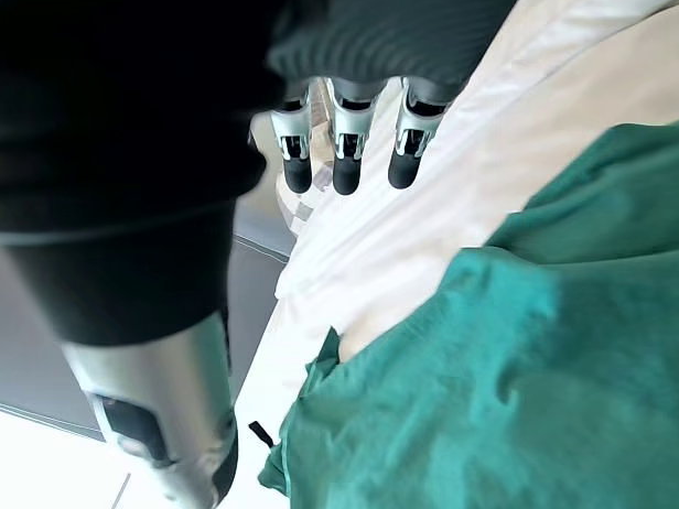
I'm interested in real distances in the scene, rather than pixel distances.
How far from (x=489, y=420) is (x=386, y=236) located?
0.34 meters

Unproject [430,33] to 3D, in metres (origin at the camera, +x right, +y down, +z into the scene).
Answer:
(0.019, -0.046, 0.071)

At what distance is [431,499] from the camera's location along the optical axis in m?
0.19

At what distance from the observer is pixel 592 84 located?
10.40 inches

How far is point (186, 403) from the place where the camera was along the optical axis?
7.1cm

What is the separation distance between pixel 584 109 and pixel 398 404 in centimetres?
27.0

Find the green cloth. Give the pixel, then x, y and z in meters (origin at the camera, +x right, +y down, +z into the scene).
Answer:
[512, 376], at (0.094, 0.067, 0.184)

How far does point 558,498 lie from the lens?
0.457ft

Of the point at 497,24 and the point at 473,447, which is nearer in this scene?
the point at 497,24

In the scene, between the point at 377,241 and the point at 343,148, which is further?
the point at 377,241

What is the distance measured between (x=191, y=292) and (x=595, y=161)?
0.775ft

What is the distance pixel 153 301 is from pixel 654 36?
34.0cm

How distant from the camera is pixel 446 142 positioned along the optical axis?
1.436ft

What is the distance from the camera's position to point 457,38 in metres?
0.07

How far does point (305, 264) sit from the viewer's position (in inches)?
36.38

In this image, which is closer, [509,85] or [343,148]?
[343,148]

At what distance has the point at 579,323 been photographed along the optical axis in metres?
0.16

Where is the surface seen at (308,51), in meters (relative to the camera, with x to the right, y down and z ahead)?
(-0.006, -0.039, 0.065)
